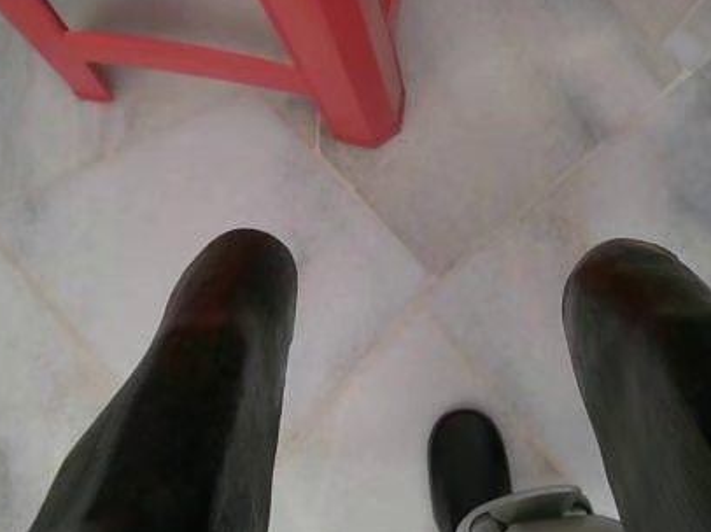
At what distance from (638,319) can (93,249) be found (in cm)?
69.0

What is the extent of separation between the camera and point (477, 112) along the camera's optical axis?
2.233 feet

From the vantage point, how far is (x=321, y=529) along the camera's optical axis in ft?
2.13

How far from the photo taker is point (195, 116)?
0.71m

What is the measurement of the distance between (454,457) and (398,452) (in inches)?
2.25

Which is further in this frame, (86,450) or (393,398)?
(393,398)

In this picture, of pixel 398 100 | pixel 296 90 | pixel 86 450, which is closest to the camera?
pixel 86 450

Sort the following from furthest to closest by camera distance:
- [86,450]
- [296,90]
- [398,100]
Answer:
[398,100] > [296,90] > [86,450]

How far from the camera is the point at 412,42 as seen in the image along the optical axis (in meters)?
0.69

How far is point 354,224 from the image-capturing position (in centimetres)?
67.9

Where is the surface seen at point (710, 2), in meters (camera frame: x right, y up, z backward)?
(0.345, 0.257, -0.667)

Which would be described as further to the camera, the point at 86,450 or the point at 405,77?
the point at 405,77

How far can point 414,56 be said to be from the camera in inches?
27.30

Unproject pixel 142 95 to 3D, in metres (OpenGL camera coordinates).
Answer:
(-0.214, 0.172, -0.717)

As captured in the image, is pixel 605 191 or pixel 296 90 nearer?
pixel 296 90

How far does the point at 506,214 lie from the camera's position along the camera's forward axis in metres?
0.67

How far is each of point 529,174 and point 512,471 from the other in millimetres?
276

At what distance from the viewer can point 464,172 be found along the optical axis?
2.213ft

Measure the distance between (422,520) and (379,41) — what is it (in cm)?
41.7

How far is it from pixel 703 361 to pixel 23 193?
75.3 cm

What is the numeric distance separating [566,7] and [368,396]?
0.42m

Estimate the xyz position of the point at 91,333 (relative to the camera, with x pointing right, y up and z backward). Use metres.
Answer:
(-0.255, -0.065, -0.699)

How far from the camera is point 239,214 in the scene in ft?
2.27
